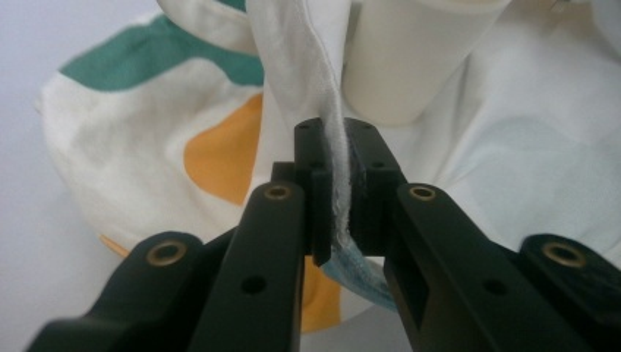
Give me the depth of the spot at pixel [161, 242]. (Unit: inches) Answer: 2.6 inches
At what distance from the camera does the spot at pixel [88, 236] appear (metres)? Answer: 0.180 metres
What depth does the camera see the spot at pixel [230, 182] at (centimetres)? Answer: 18.8 centimetres
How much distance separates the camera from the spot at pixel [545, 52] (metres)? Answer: 0.243 metres
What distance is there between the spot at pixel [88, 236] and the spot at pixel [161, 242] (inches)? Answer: 5.9 inches
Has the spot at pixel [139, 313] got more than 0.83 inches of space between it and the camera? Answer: Yes
